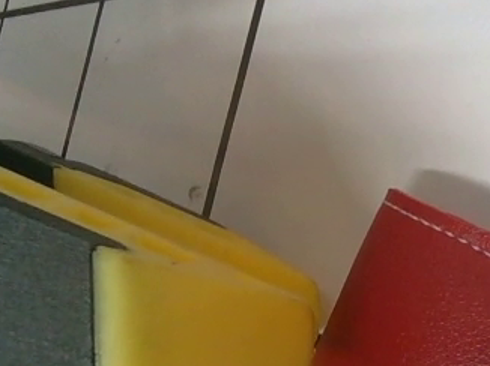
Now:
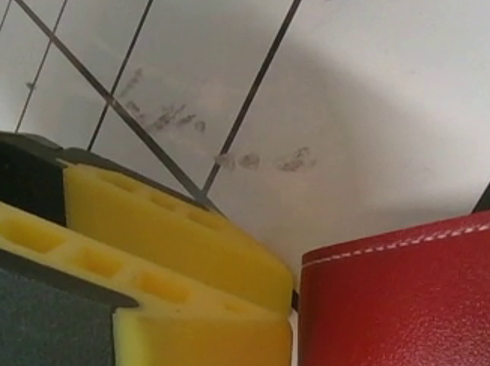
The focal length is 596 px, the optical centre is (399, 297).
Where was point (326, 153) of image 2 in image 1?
[124, 159]
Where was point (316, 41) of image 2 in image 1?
[102, 91]
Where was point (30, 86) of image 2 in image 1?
out of view
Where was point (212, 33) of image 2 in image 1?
[29, 123]
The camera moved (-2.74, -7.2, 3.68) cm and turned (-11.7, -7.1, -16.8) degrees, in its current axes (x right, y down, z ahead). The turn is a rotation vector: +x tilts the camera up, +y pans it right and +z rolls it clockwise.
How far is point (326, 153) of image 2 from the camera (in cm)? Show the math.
Same point in image 1: (124, 159)
Lens distortion: small
With the camera's turn undone = (124, 159) rotated by (11.7, 7.1, 16.8) degrees = (260, -35)
Disparity in y = -35 - 153 = -188 px
Pixels from centre = -35 - 297 = -332 px
Depth = (focal length * move down - pixels from centre * move ahead) / disparity = (596 * (-7.2) - (-332) * 3.68) / (-188) = (-4291.2 - (-1221.76)) / (-188) = -3069.44 / (-188) = 16.3 cm
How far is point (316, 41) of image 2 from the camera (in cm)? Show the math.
Same point in image 1: (102, 91)
Lens distortion: small
With the camera's turn undone = (102, 91) rotated by (11.7, 7.1, 16.8) degrees = (255, -117)
Disparity in y = -117 - 41 = -158 px
Pixels from centre = -117 - 297 = -414 px
Depth = (focal length * move down - pixels from centre * move ahead) / disparity = (596 * (-7.2) - (-414) * 3.68) / (-158) = (-4291.2 - (-1523.52)) / (-158) = -2767.68 / (-158) = 17.5 cm
